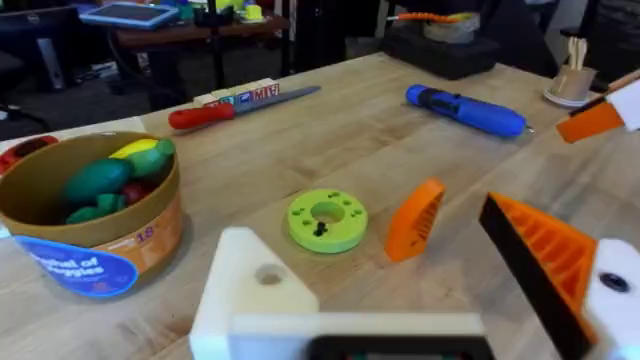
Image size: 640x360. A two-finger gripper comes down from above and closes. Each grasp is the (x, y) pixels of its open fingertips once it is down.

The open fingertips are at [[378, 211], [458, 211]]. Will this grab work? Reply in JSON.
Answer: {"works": true}

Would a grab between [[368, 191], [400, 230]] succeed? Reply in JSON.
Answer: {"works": false, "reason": "misses"}

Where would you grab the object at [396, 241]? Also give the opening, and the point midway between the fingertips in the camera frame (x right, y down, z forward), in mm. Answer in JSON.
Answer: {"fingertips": [[404, 194], [433, 232]], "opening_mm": 57, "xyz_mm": [98, 28, 353]}

